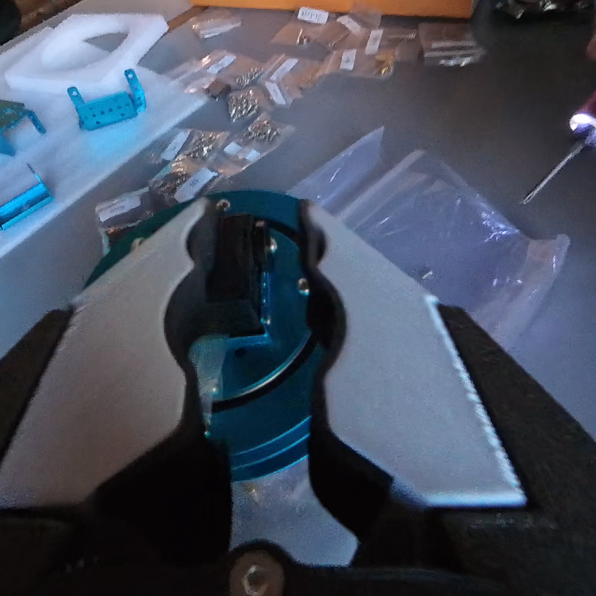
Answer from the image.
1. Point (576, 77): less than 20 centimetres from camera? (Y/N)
N
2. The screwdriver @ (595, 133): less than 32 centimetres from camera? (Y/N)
Y
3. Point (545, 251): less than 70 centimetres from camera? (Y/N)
Y
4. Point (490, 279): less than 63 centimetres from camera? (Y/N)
Y
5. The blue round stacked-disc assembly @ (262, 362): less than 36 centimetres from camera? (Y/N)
Y
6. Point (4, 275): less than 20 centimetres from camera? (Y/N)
N
